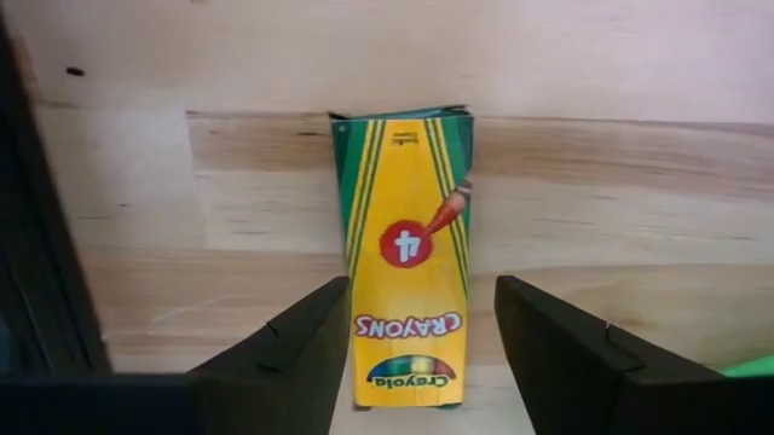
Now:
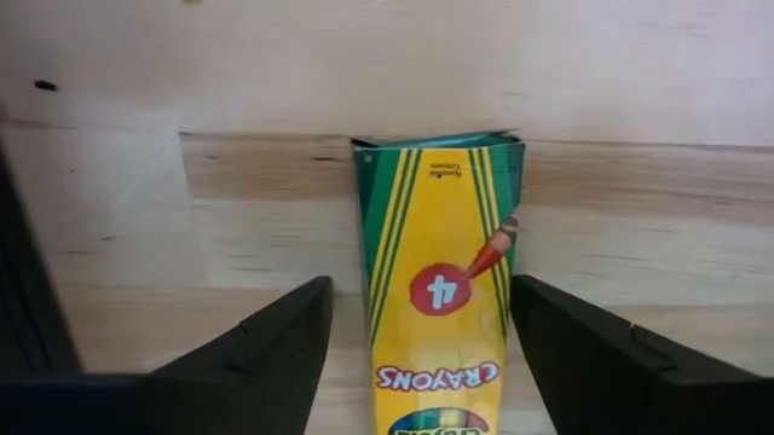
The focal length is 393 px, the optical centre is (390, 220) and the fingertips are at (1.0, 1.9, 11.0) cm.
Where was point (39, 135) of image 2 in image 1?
[68, 115]
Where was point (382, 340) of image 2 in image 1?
[358, 291]
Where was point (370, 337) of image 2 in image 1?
[349, 289]
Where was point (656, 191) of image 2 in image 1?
[595, 162]
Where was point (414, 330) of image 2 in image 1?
[385, 281]
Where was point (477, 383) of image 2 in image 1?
[442, 332]
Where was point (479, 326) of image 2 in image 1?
[441, 278]
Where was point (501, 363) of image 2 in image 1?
[463, 313]
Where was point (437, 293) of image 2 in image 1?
[404, 247]
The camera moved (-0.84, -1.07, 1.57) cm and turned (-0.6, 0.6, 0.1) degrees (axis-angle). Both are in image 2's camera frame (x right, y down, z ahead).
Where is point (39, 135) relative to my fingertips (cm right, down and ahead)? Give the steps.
Match in image 1: (68, 115)
Lens distortion: small
Corrected for the turn = (68, 115) rotated by (0.6, -0.6, -0.1) degrees = (60, 110)
Shift in y = 110 - 135 = -25 px
Pixels from centre = 110 - 220 = -110 px
Depth = (focal length * move down - pixels from centre * move ahead) / shift = (393 * (-1.07) - (-110) * 1.57) / (-25) = (-420.51 - (-172.7)) / (-25) = -247.81 / (-25) = 9.9 cm
Right of the camera ≈ -9.0 cm
Down from the camera ≈ -2.2 cm
From the fingertips = (right, down, depth) - fingertips = (-9.0, -2.2, 9.9) - (1.0, 1.9, 11.0) = (-10.0, -4.1, -1.1) cm
Would the fingertips close on that exact spot? no
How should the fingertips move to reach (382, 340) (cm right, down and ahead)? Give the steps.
Match in image 1: (358, 291)
Lens distortion: small
Corrected for the turn = (358, 291) rotated by (0.6, -0.6, -0.1) degrees = (354, 287)
Shift in y = 287 - 340 = -53 px
Pixels from centre = 287 - 220 = 67 px
Depth = (focal length * move down - pixels from centre * move ahead) / shift = (393 * (-1.07) - 67 * 1.57) / (-53) = (-420.51 - 105.19) / (-53) = -525.7 / (-53) = 9.9 cm
Right of the camera = (x - centre x) * depth / focal length = (382 - 390) * 9.9 / 393 = -0.2 cm
Down from the camera = (y - centre y) * depth / focal length = (340 - 220) * 9.9 / 393 = 3.0 cm
From the fingertips = (right, down, depth) - fingertips = (-0.2, 3.0, 9.9) - (1.0, 1.9, 11.0) = (-1.2, 1.1, -1.1) cm
Would the fingertips close on that exact spot? yes
